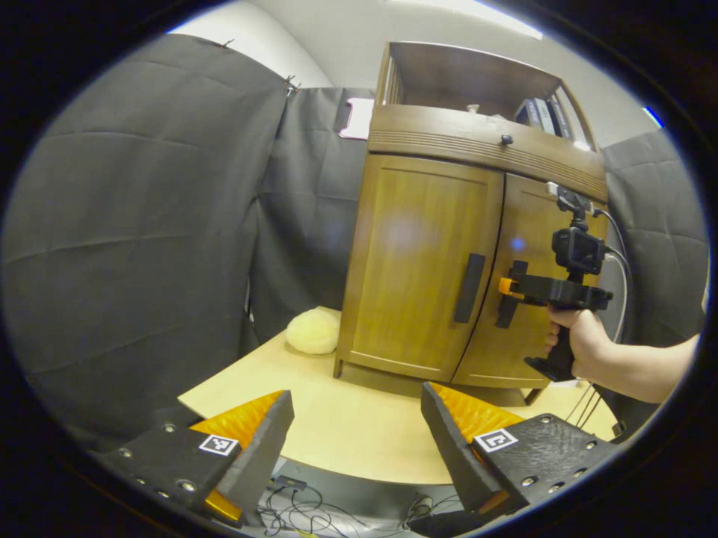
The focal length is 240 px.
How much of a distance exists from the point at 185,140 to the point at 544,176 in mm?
1003

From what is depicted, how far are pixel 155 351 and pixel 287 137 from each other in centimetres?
113.3

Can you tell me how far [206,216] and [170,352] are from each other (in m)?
0.593

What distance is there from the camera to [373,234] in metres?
0.460

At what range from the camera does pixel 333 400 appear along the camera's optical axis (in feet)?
1.736

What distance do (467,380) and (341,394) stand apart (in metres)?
0.327

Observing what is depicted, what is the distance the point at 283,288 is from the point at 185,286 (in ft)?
1.443

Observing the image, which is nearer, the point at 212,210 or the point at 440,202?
the point at 440,202

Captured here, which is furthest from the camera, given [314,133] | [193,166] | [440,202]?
[314,133]

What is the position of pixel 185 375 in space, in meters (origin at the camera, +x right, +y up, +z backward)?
(-0.697, -0.487, -0.680)

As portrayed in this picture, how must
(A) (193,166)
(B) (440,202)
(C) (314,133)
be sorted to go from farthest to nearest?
(C) (314,133), (A) (193,166), (B) (440,202)

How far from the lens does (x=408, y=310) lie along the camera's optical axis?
0.472 m

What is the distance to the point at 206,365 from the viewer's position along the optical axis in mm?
790

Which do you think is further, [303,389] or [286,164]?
[286,164]

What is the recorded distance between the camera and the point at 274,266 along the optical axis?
1007 millimetres

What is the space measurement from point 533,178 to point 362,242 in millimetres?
389

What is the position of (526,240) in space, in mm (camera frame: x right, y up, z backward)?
(325, 62, -377)

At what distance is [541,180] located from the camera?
341 millimetres

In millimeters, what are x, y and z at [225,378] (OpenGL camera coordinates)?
(-366, -343, -519)

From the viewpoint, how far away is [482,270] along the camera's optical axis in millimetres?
407

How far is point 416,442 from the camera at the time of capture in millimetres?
396

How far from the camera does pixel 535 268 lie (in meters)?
0.380

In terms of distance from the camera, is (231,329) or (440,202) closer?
(440,202)
